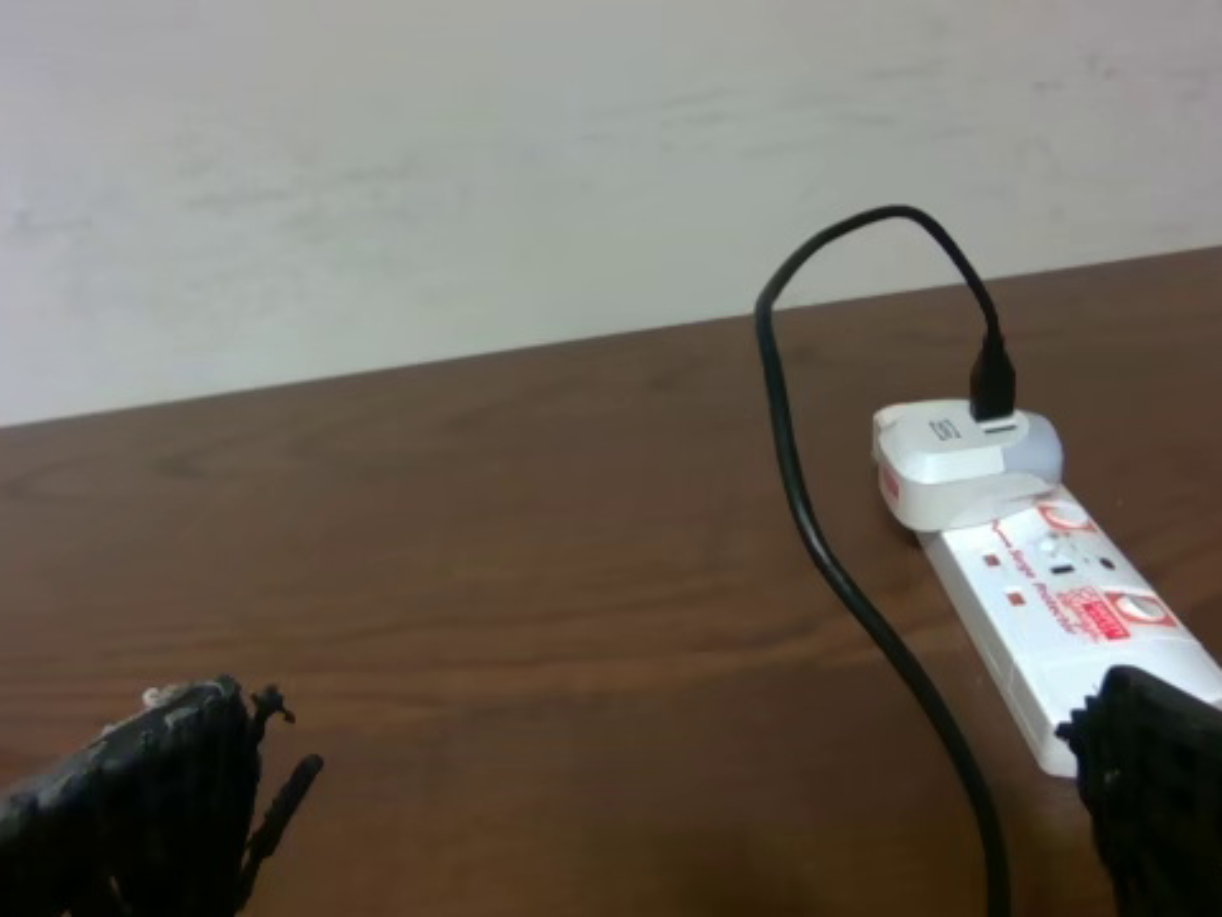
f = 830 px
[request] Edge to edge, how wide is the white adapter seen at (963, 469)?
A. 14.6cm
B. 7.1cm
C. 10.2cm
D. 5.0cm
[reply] B
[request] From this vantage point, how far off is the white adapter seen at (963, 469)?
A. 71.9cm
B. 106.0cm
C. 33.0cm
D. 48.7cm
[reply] C
